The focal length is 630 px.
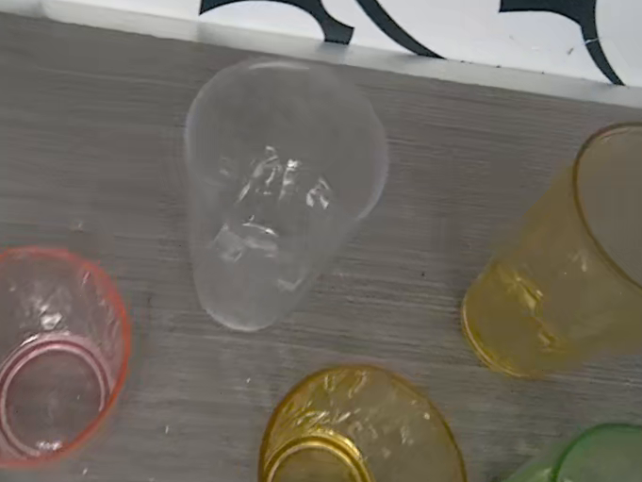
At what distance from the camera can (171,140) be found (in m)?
0.404

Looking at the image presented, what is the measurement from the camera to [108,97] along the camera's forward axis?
1.332ft

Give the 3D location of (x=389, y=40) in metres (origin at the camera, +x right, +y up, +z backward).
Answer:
(0.050, 0.149, -0.497)

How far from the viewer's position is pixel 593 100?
52.5 centimetres

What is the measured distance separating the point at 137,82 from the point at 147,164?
0.062 m

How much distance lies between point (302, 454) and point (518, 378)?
0.139 m

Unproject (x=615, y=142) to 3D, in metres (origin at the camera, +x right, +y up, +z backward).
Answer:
(0.129, 0.043, -0.301)

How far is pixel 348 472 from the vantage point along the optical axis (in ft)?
1.143

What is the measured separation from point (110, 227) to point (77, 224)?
20 millimetres

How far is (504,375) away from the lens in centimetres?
39.7

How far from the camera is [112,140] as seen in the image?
0.394 meters

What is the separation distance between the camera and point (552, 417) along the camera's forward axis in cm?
39.3

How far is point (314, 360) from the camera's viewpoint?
0.371 m

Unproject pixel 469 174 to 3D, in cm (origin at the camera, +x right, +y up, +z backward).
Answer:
(9.7, 4.4, -44.8)

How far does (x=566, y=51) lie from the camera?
0.512 metres
